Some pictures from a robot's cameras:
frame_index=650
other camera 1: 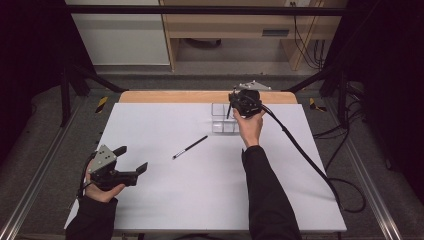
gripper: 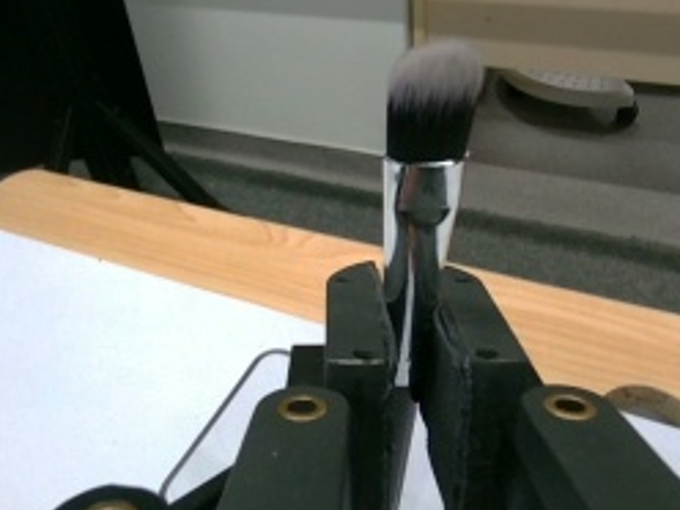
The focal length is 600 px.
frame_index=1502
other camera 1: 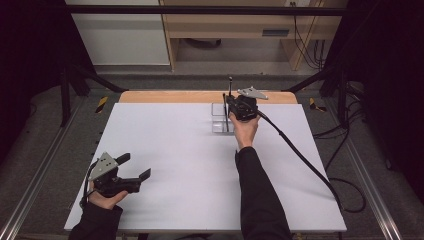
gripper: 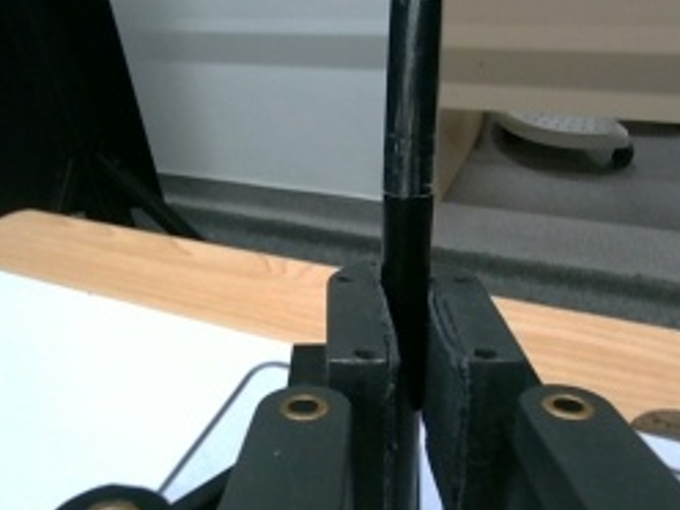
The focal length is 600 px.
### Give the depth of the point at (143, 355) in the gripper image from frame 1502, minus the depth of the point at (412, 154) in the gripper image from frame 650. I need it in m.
0.25

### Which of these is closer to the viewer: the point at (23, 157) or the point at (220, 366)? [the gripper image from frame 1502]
point at (220, 366)

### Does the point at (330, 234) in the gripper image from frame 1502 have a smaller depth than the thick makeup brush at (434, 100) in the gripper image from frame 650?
no

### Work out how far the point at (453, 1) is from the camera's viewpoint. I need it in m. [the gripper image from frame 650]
1.24

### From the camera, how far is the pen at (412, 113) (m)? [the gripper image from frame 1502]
0.09

